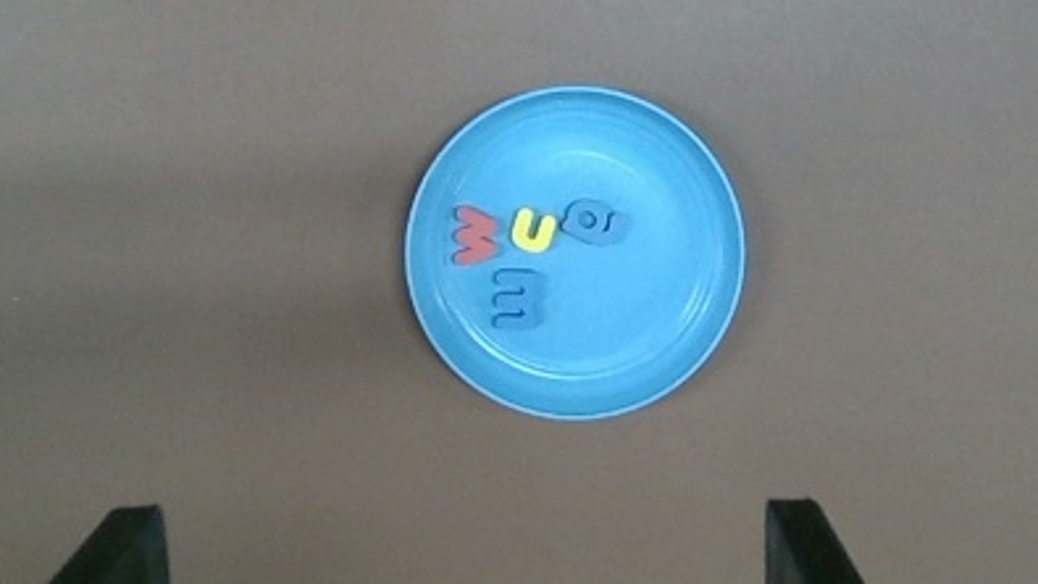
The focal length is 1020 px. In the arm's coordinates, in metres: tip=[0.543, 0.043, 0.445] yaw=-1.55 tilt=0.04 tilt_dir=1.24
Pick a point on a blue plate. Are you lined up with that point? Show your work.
Blue plate: at (574, 222)
Going straight down, the gripper lands at: (539, 170)
Error right in the image: about 0.020 m
Error up in the image: about -0.031 m
Image right, in the arm's axes = (cos(yaw), sin(yaw)) = (cos(-1.55), sin(-1.55)) = (0.021, -1.000)
Image up, in the arm's axes = (-sin(yaw), cos(yaw)) = (1.000, 0.021)
Move = error right * image right + error up * image up = 0.020 * (0.021, -1.000) + (-0.031) * (1.000, 0.021) = (-0.031, -0.021) m
Target = tip + move = (0.543, 0.043) + (-0.031, -0.021) = (0.512, 0.022) m
Distance to move = sqrt((-0.031)^2 + (-0.021)^2) = 0.037 m
Lined up (within 0.02 m)? 0.037 >= 0.02, so no
